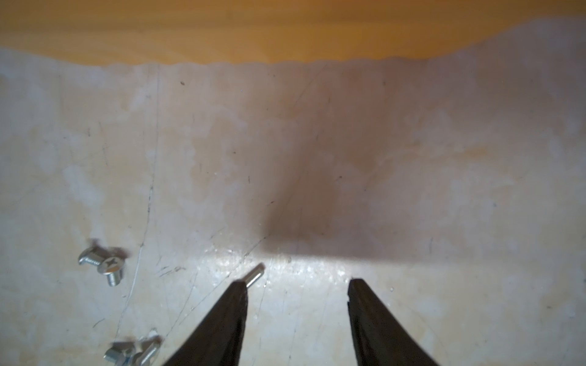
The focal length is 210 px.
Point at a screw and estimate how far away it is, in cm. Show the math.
Location: (110, 267)
Edge pixels: (105, 259), (121, 278)
Size in pixels = sqrt((121 - 105)^2 + (278 - 259)^2) = 25 px
True size ≈ 1.4 cm
Distance = focal length * true size / size in pixels = 210 * 1.4 / 25 = 11.8 cm
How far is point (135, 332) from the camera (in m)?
0.131
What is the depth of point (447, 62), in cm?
9.9
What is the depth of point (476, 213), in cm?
11.2
